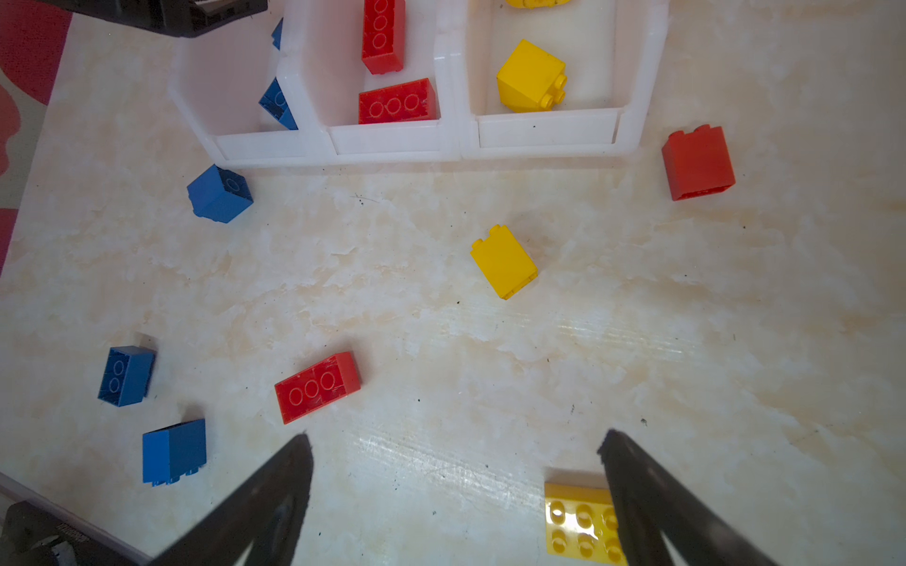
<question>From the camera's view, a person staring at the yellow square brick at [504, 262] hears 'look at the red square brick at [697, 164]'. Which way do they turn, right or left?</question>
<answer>Right.</answer>
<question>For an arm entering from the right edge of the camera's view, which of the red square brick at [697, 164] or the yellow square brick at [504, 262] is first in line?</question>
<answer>The red square brick.</answer>
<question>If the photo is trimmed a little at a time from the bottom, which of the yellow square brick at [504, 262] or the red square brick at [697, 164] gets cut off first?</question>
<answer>The yellow square brick.</answer>
